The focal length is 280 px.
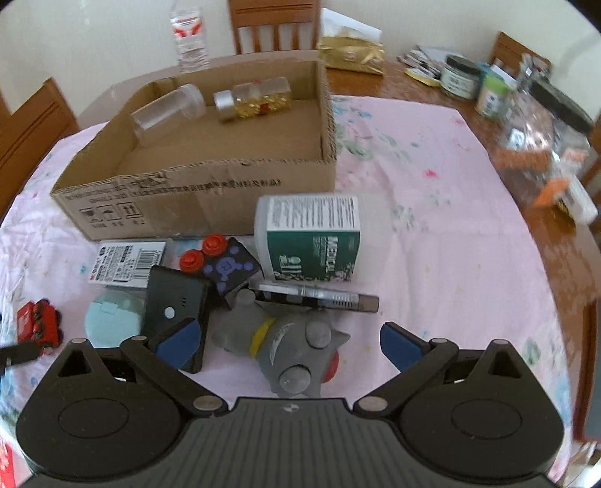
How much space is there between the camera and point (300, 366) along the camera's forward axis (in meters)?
0.142

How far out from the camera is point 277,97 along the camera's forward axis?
0.994 feet

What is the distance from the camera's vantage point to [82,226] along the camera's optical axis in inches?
8.45

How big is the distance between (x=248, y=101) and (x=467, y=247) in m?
0.286

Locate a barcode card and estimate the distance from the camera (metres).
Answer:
[127,261], 0.213 metres

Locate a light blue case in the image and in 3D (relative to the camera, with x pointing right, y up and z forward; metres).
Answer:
(112,319), at (-0.133, -0.046, 0.174)

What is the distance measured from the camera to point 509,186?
0.256 meters

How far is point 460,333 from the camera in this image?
17.7 cm

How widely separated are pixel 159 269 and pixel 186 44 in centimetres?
46.7

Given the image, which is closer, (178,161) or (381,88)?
(178,161)

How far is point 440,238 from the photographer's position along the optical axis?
0.734 feet

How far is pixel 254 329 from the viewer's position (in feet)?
0.511

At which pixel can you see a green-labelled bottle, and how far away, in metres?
(311, 237), 0.160 metres

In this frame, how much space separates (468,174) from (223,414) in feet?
1.109

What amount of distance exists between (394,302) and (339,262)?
2.28 inches

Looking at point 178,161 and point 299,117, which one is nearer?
point 178,161

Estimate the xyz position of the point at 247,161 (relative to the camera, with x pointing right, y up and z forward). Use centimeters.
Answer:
(-2.8, 6.0, 16.5)

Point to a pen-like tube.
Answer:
(319,296)

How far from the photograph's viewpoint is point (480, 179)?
265mm

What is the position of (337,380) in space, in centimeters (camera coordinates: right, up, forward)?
(2.9, -8.0, 16.8)

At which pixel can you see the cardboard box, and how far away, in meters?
(195, 191), 0.184 meters

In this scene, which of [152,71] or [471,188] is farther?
[152,71]

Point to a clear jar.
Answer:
(169, 108)
